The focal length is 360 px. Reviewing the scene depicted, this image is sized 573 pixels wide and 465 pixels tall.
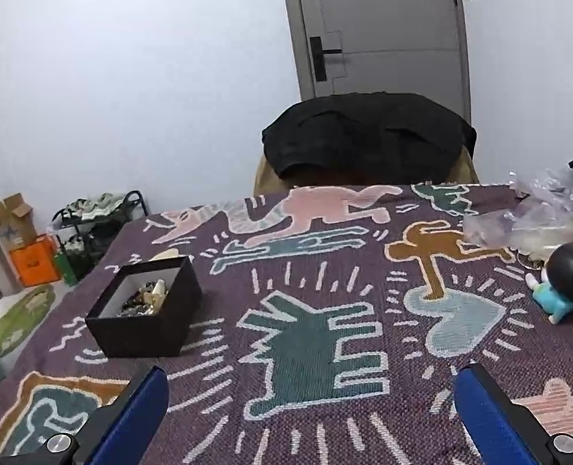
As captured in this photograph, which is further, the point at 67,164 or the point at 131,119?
the point at 67,164

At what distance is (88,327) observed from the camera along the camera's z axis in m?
0.35

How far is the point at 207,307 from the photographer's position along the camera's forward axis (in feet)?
1.41

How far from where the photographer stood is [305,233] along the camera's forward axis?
56.1 centimetres

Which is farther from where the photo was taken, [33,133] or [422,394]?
[33,133]

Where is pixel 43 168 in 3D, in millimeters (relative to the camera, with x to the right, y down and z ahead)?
(-1660, -481, 2005)

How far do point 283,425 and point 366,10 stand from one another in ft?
5.96

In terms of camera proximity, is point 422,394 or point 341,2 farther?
point 341,2

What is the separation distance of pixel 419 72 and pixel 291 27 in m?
0.69

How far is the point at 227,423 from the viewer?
0.27 metres

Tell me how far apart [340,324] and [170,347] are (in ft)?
0.60

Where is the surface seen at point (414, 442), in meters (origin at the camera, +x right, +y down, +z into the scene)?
(0.096, 0.158, 0.223)

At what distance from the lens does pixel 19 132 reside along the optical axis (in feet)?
6.21

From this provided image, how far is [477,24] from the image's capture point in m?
1.31

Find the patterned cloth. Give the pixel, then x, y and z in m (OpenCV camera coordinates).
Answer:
(316,454), at (0.021, 0.168, 0.232)

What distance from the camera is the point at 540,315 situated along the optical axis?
0.30 metres

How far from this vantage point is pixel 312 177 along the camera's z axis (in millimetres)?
822

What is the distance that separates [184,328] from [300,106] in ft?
2.21
